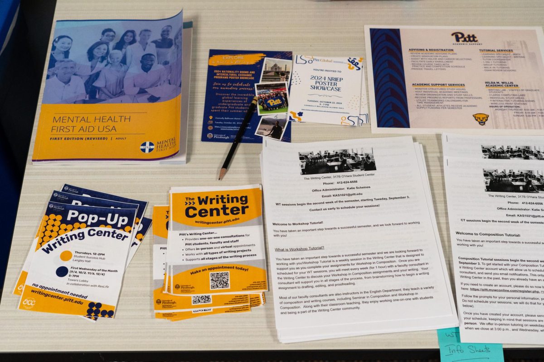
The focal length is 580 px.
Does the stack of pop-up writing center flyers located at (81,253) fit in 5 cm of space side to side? Nope.
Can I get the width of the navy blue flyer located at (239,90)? ~14.6 cm.
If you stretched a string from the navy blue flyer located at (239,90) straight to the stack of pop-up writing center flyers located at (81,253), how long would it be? ~32.8 cm.
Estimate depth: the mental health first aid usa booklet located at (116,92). ~86.5 cm.
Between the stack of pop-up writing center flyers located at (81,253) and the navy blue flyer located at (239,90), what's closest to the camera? The stack of pop-up writing center flyers.
